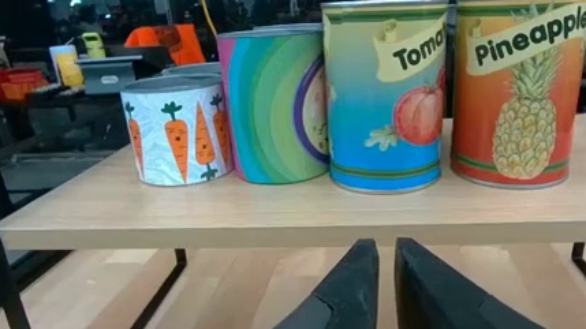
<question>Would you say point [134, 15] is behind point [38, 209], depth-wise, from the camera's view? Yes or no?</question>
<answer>yes</answer>
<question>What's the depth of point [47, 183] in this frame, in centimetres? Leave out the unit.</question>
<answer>353.0</answer>
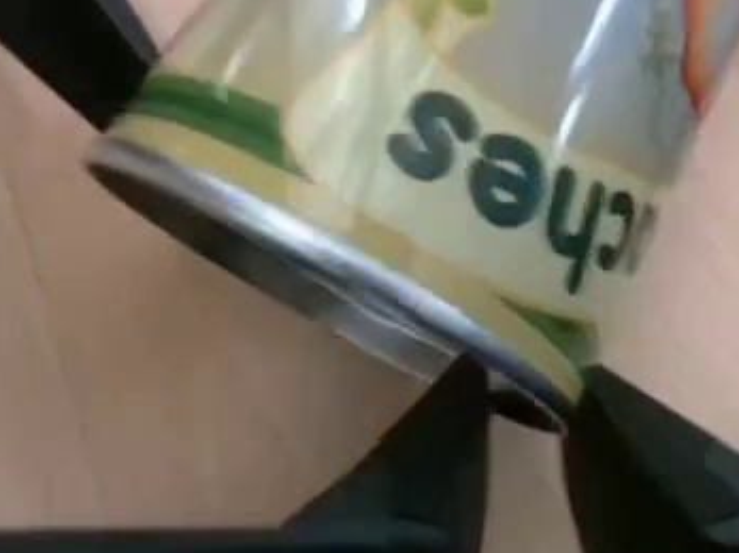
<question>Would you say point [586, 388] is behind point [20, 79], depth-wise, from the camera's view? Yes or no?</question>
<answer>no</answer>
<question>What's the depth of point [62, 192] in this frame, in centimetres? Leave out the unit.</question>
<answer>13.3</answer>
